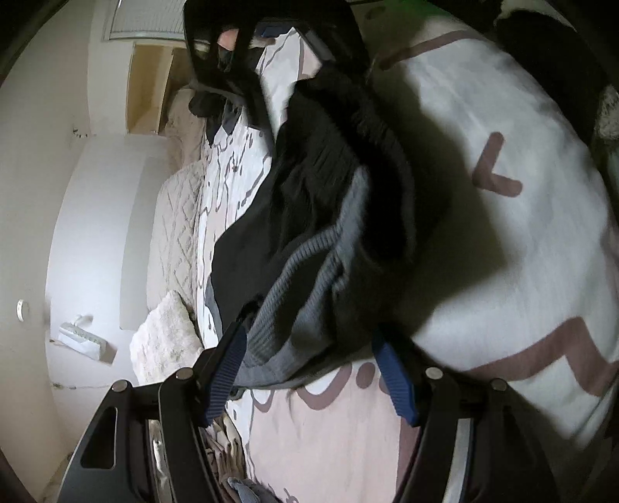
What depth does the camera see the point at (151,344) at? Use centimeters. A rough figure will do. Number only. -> 65
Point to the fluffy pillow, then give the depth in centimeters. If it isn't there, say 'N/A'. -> (162,344), 64 centimetres
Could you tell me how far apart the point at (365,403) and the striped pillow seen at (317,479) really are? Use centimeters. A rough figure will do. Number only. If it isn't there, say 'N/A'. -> N/A
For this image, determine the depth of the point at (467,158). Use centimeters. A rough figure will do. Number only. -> 7
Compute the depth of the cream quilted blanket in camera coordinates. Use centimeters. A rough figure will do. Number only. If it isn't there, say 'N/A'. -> 86
